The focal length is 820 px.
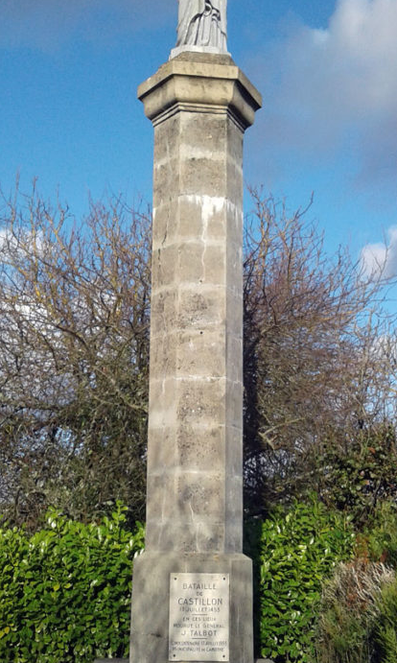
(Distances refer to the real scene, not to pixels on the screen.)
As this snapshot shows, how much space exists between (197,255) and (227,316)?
1.88 ft

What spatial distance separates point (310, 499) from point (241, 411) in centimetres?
382

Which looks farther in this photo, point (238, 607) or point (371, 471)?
point (371, 471)

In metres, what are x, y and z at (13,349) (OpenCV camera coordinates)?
(-2.70, 0.27, 12.05)

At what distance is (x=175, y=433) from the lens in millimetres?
6613

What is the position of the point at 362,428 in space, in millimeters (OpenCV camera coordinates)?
(2444, 1440, 12191)

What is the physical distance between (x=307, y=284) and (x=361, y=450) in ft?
11.2

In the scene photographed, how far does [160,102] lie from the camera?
732 cm

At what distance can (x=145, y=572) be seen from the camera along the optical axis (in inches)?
255

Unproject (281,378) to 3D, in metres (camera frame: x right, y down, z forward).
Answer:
(1.23, 0.70, 12.22)

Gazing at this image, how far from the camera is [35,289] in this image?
11925mm

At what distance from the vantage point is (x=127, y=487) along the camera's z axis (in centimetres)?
1108

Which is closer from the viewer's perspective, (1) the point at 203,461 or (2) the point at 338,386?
(1) the point at 203,461

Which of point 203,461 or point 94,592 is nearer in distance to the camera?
point 203,461

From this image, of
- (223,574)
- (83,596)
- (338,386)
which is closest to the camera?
(223,574)

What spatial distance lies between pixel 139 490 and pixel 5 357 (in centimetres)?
283

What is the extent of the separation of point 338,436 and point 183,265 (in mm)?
5630

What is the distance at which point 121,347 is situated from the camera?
11369mm

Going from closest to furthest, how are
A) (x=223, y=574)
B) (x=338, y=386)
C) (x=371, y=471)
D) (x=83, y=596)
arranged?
(x=223, y=574), (x=83, y=596), (x=371, y=471), (x=338, y=386)

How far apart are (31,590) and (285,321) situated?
5.97m

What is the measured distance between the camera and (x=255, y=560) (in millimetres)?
8339

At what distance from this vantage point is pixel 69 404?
11.6 m

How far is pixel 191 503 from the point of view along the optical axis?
21.3 ft
